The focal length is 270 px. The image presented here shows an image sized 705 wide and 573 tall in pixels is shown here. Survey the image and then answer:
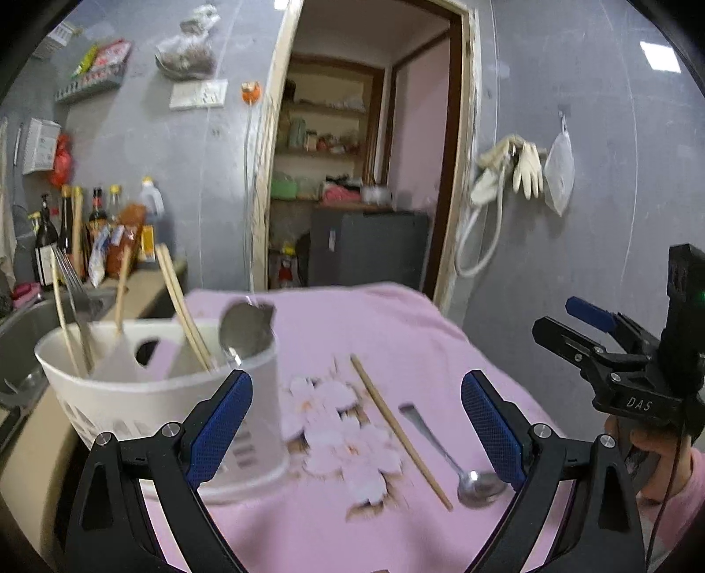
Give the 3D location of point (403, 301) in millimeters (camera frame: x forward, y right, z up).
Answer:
(516, 96, -8)

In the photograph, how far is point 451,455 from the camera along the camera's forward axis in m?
0.216

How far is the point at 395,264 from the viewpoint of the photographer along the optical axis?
4.457ft

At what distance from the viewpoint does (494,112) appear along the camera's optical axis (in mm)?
793

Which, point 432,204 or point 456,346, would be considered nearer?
point 456,346

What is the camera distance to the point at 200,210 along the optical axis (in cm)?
65.7

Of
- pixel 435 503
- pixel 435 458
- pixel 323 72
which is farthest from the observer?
pixel 323 72

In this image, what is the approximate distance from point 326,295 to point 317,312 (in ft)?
0.211

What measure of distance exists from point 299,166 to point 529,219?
1689mm

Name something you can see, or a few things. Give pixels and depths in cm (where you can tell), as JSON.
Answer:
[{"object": "loose wooden chopstick", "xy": [399, 430], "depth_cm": 24.7}, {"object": "pink cloth", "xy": [397, 326], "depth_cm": 44.9}, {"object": "metal spoon", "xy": [479, 489], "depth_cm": 17.6}, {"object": "steel sink", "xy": [22, 348]}, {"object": "white utensil basket", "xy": [132, 397], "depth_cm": 9.4}]

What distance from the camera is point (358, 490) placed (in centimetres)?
17.5

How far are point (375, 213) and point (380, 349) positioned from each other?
0.958 metres

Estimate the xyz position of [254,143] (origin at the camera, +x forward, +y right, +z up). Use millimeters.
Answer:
(640, -280, 434)

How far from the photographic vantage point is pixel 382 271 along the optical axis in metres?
1.339

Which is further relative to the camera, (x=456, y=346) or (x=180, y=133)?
(x=180, y=133)

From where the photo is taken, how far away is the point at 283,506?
0.510 ft

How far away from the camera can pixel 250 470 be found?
0.489ft

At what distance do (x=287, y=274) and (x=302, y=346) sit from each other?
4.699ft
